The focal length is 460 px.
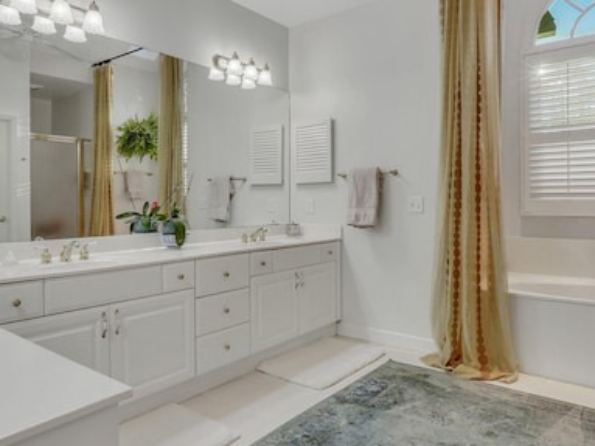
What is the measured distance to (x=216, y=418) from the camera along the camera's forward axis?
2347mm

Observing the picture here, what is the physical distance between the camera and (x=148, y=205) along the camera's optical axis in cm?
287

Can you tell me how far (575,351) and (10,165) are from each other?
10.7 feet

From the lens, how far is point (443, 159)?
3044mm

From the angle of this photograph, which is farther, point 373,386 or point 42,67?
point 373,386

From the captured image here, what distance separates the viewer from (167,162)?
2994 millimetres

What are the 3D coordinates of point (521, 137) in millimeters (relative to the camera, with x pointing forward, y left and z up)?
(3700, -1759, 679)

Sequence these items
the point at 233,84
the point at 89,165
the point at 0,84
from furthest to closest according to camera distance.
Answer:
the point at 233,84 → the point at 89,165 → the point at 0,84

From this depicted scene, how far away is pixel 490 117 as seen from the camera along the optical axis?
2.89 meters

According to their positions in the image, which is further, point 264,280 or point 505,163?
point 505,163

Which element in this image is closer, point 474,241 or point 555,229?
point 474,241

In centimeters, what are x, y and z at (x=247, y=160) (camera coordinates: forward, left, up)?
(364, 40, 50)

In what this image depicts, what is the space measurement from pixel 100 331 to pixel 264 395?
103 cm

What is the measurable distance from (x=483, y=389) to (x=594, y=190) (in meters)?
1.78

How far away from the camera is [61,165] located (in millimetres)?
2410

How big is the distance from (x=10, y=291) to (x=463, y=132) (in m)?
2.60

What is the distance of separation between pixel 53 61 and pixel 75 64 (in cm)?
12

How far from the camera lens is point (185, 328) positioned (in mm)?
2459

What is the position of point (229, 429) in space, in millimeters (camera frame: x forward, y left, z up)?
(2211, 329, -977)

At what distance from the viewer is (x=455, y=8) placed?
117 inches

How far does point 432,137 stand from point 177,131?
1.76 m

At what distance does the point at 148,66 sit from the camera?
9.32ft

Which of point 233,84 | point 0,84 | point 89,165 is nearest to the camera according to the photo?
point 0,84
